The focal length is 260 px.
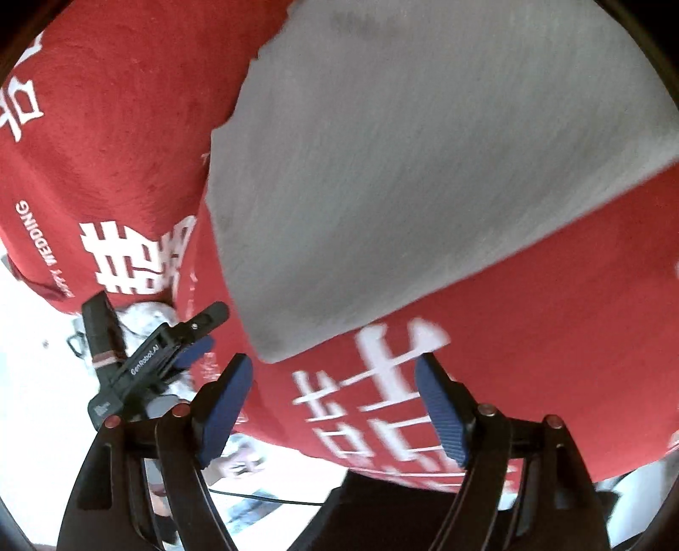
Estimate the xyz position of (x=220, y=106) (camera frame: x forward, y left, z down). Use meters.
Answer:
(0.212, 0.122, -0.196)

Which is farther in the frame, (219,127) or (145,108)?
(219,127)

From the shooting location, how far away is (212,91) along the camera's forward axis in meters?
0.19

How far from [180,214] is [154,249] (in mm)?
116

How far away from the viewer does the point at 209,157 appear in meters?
0.28

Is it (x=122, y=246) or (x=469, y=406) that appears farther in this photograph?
(x=122, y=246)

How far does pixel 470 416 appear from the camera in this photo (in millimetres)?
64

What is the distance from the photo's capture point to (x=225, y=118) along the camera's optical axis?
0.23 m

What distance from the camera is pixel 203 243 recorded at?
1.205 ft

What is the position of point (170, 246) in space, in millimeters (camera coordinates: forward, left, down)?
(427, 312, -79)

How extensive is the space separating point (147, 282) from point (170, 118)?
0.45 m

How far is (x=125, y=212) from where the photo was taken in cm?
29.5

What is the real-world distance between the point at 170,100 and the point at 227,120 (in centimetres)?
7.9

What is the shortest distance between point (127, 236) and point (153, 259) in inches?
3.79

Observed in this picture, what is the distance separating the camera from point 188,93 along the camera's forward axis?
17.1 cm

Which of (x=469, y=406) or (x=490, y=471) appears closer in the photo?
(x=490, y=471)

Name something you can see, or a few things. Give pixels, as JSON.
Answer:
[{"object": "red cloth", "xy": [106, 126]}]

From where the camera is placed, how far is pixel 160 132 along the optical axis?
201 millimetres
